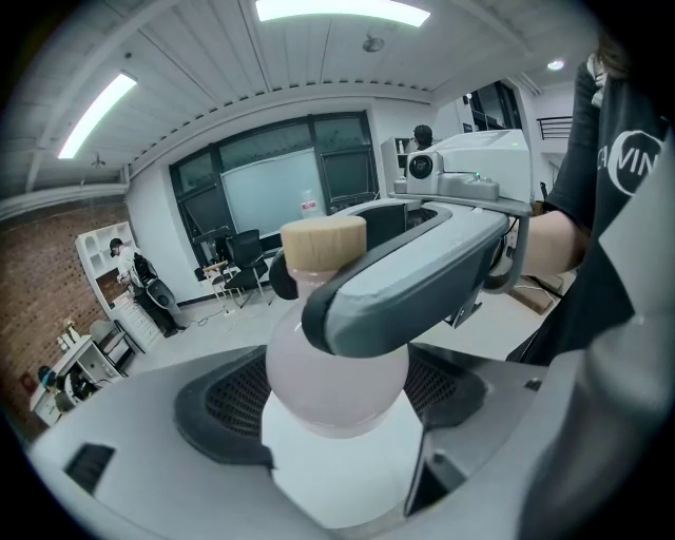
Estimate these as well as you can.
- the spot at pixel <308, 215> depth (from camera) (m): 2.1
- the spot at pixel <230, 191> distance from the spot at pixel <308, 215> (m): 1.5
- the spot at pixel <346, 138> camera range (m): 2.2
- the spot at pixel <347, 145> z distance from camera (m): 2.2
- the spot at pixel <353, 123> distance to camera (m): 2.1
